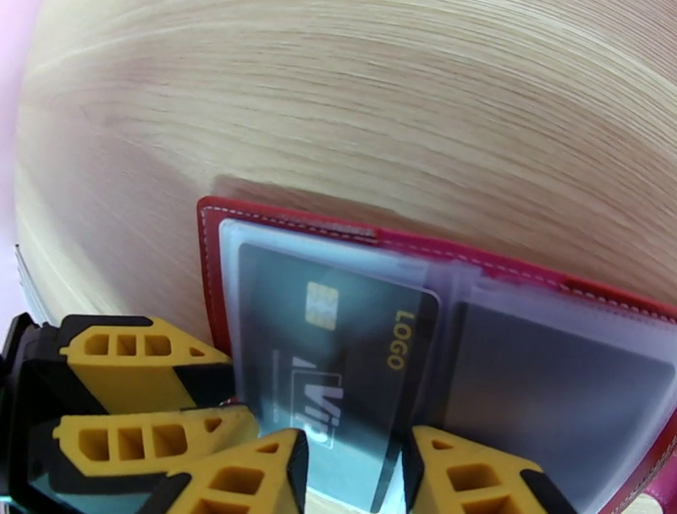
(1) aim check on the dark credit card at column 338, row 337, tolerance 10 millimeters
(Y/N)
Solution: N.
(2) Estimate the distance between the camera and the dark credit card at column 338, row 337. I need it in mm.
Solution: Around 86 millimeters.
